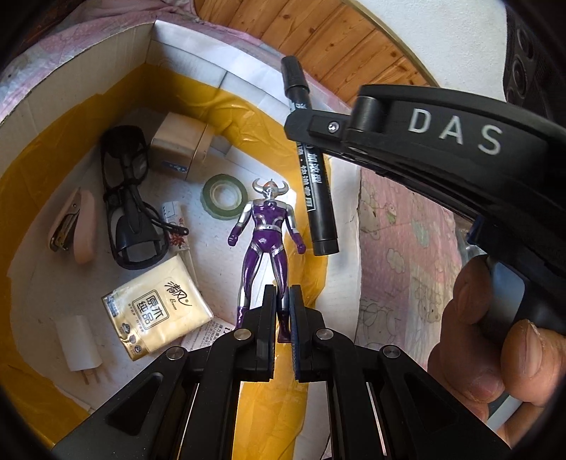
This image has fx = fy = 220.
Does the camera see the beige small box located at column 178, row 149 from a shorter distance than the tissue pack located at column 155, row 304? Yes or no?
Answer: no
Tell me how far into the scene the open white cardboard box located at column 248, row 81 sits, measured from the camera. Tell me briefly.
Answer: 14.0 centimetres.
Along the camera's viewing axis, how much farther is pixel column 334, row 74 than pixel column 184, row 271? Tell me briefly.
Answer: 26.6 centimetres more distance.
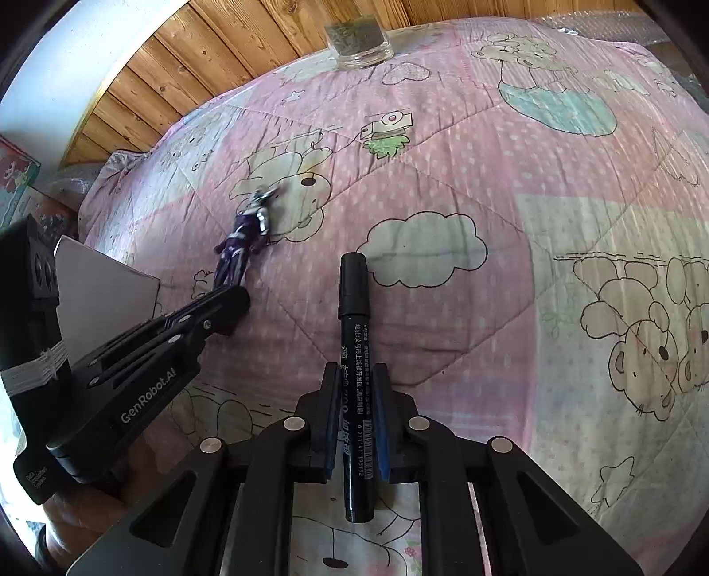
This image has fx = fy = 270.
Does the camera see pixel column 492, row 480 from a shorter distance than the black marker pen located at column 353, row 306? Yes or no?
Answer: yes
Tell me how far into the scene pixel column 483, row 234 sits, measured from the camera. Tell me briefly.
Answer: 12.6 centimetres.
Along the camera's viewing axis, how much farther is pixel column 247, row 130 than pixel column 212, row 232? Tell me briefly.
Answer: 4.1 centimetres more distance.
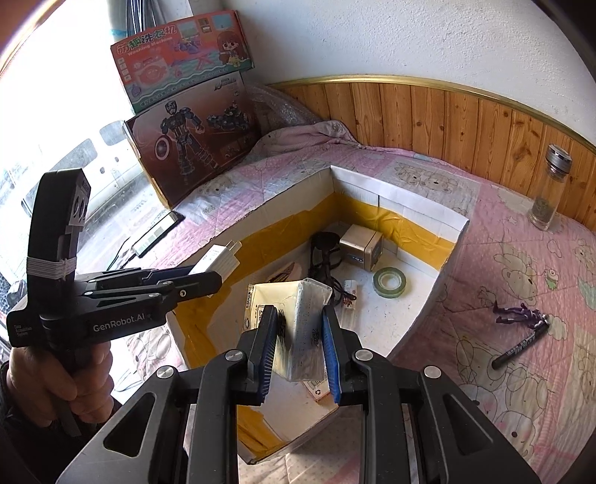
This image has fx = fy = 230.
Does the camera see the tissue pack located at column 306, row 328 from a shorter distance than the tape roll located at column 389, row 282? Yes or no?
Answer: yes
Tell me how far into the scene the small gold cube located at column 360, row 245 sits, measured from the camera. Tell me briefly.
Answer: 30.9 centimetres.
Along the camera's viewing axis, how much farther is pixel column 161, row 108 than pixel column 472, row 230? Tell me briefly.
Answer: 15.0 centimetres more distance.
